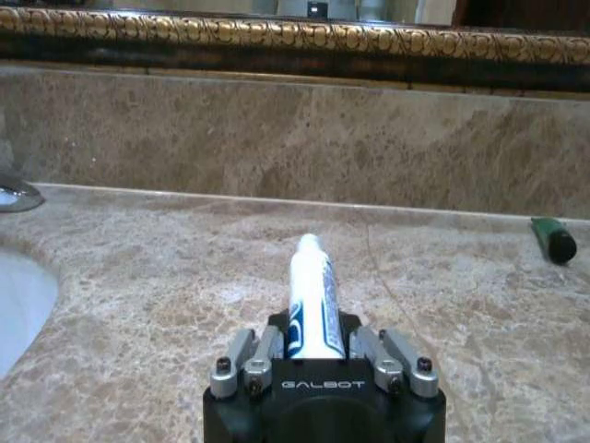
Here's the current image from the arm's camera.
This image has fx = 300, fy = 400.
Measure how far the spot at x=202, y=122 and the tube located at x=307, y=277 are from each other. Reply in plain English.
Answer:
~27.2 cm
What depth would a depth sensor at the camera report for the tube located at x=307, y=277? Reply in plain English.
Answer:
I'd say 21.7 cm.
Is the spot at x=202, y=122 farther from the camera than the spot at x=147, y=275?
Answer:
yes
